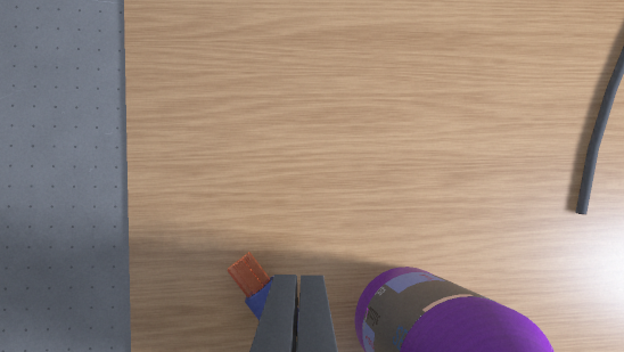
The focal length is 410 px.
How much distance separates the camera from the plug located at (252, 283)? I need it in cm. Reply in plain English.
Relative to the camera, the plug located at (252, 283) sits at a depth of 17.0cm.
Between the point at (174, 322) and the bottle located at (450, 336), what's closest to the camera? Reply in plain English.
Comparing how far the point at (174, 322) and the bottle located at (450, 336) are from the camera, the nearer is the bottle located at (450, 336).
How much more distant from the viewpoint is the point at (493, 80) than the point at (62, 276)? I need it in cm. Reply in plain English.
Depth-wise, the point at (493, 80) exceeds the point at (62, 276) by 2.6cm.
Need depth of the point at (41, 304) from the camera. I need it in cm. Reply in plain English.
The estimated depth of the point at (41, 304) from the camera is 17.3cm.
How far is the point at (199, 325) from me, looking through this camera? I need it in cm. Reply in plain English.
The distance from the camera to the point at (199, 325) is 17.8cm.
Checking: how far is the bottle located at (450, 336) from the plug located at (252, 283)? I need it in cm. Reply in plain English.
The bottle located at (450, 336) and the plug located at (252, 283) are 8.5cm apart.
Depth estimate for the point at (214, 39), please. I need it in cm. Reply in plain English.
The point at (214, 39) has a depth from the camera of 18.6cm.
